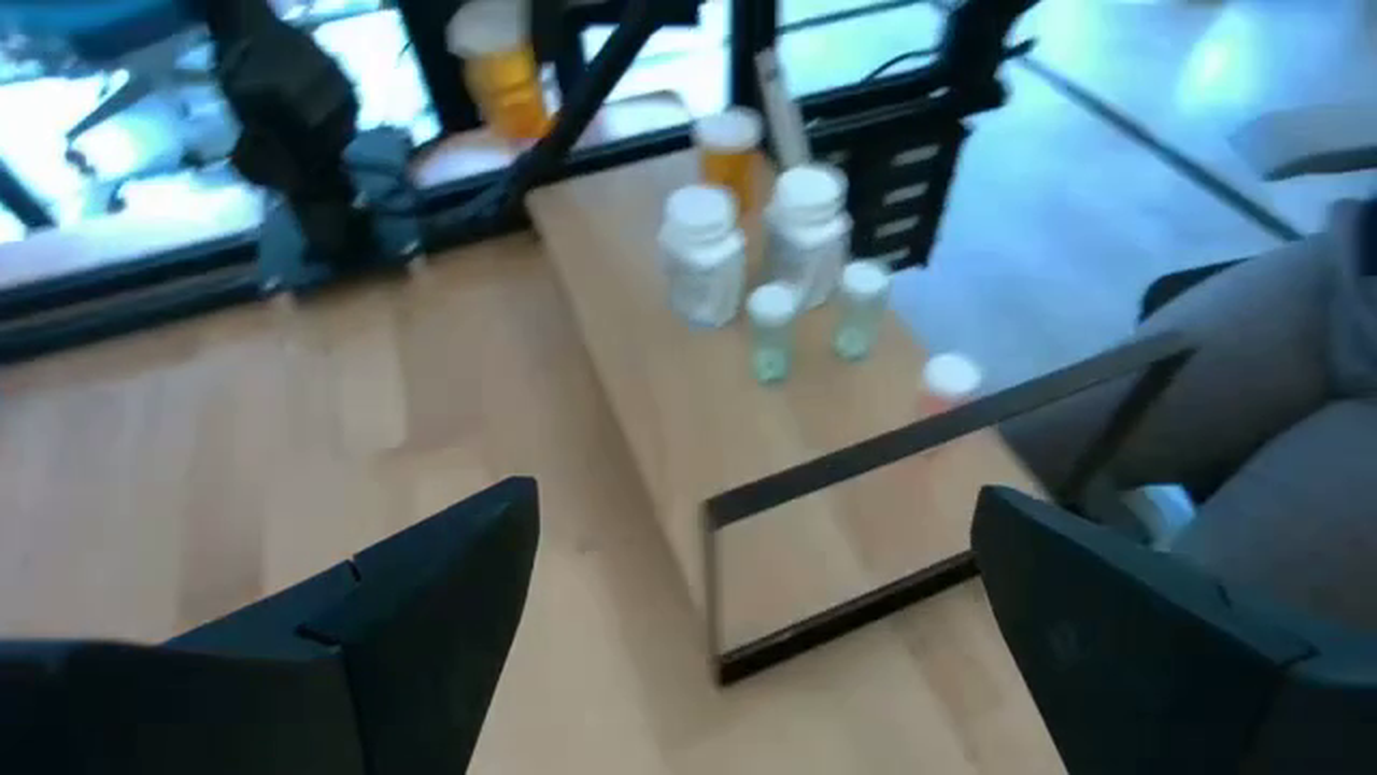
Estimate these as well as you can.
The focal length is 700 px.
Determine the 3D coordinates of the bottle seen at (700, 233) in the camera frame, defined as x right, y down, z forward, and express them in inches.
Answer:
0.1, -3.7, 15.9
